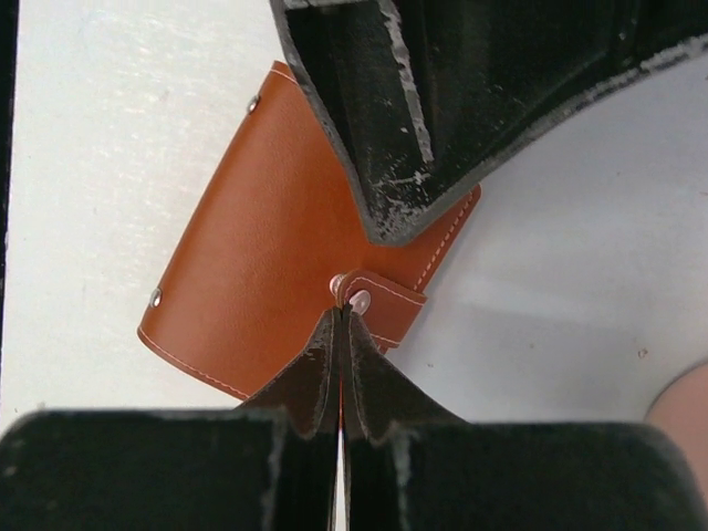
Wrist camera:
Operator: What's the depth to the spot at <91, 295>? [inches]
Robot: I'd estimate 6.9 inches.
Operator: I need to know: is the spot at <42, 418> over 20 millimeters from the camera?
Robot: Yes
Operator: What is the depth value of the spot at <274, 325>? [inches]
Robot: The depth is 6.1 inches.
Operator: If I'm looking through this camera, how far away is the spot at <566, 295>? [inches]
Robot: It's 7.3 inches away.
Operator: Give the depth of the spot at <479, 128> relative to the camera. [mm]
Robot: About 108 millimeters.
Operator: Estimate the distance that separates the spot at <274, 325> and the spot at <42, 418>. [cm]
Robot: 12.3 centimeters
